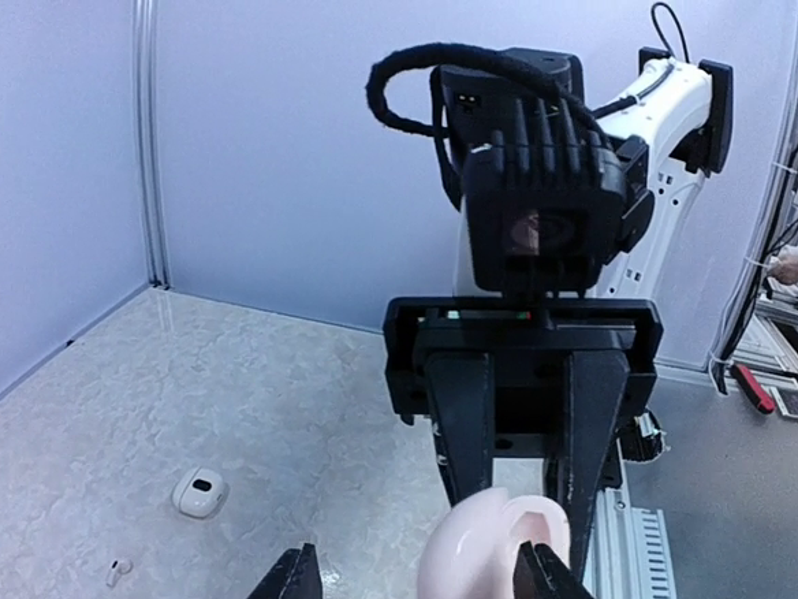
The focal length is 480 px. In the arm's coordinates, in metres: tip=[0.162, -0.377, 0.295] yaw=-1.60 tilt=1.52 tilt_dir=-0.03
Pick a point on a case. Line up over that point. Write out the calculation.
Case: pixel (483, 575)
Going straight down, the gripper lands at: (412, 591)
Gap right in the image ~ 0.016 m
Gap up in the image ~ 0.002 m
Image right, in the arm's axes = (cos(yaw), sin(yaw)) = (cos(-1.60), sin(-1.60)) = (-0.029, -1.000)
Image up, in the arm's axes = (-sin(yaw), cos(yaw)) = (1.000, -0.029)
Move = gap right * image right + gap up * image up = 0.016 * (-0.029, -1.000) + 0.002 * (1.000, -0.029) = (0.002, -0.016) m
New position = tip + move = (0.162, -0.377) + (0.002, -0.016) = (0.164, -0.393) m
Length of the move = sqrt(0.002**2 + (-0.016)**2) = 0.016 m
Already lined up (within 0.02 m)? 0.016 < 0.02, so yes
